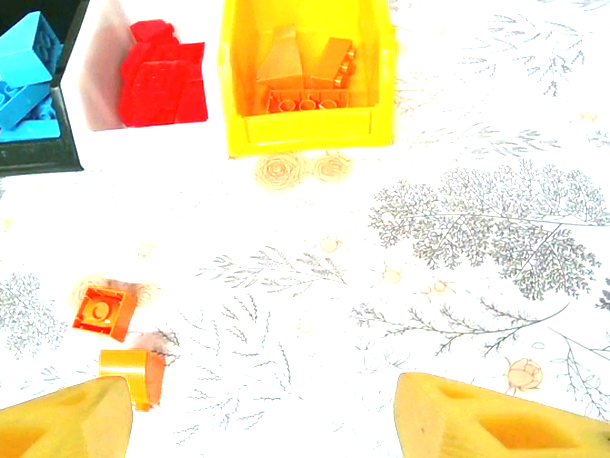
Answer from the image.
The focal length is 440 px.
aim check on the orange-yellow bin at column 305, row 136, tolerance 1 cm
No.

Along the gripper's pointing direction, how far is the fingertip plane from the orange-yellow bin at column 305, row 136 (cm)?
24.4 cm.

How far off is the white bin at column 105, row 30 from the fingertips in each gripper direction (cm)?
13.1 cm to the left / 7.0 cm up / 34.1 cm forward.

